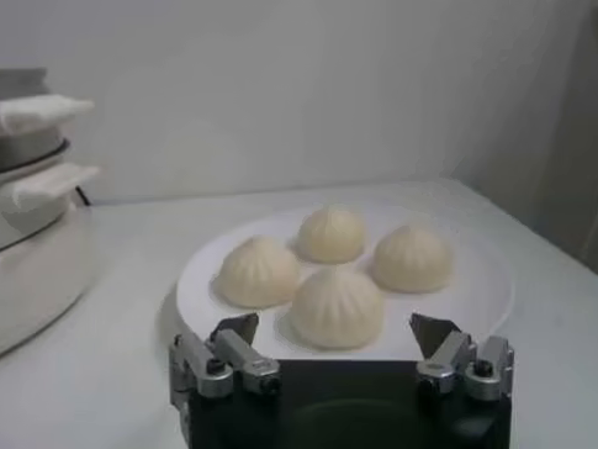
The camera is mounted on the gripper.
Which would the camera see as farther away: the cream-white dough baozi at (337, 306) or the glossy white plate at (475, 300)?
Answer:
The glossy white plate, by depth.
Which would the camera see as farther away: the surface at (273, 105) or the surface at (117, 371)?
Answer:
The surface at (273, 105), by depth.
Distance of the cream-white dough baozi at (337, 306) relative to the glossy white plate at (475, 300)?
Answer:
Approximately 158mm.
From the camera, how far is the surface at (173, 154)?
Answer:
That's 669mm.
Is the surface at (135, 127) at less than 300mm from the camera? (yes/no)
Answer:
no
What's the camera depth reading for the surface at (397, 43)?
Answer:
Maybe 621mm.
